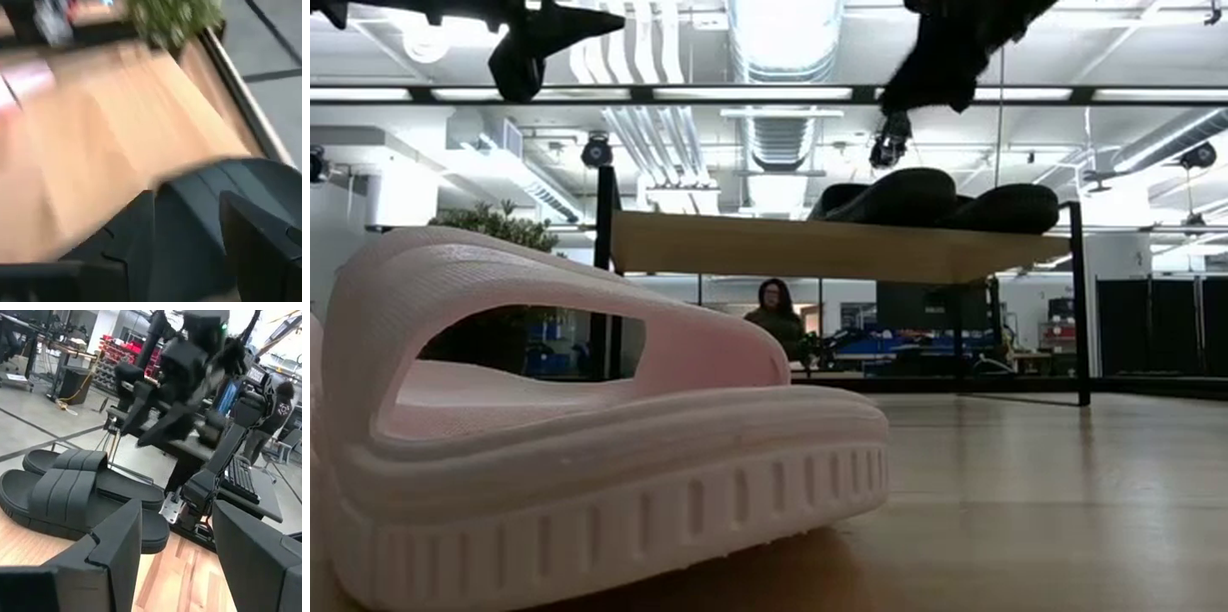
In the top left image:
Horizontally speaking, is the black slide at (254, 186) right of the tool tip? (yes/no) Yes.
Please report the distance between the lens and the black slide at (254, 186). 0.215m.
